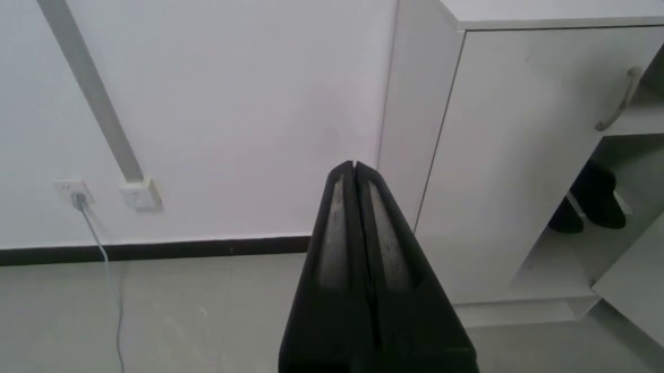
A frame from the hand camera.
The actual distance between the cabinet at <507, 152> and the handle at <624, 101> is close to 0.132 meters.
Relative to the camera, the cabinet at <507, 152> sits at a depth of 0.454 meters.
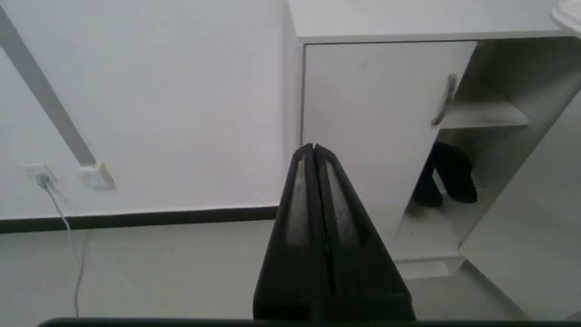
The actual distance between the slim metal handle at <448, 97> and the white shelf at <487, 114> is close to 0.201 meters.
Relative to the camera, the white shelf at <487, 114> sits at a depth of 0.541 meters.
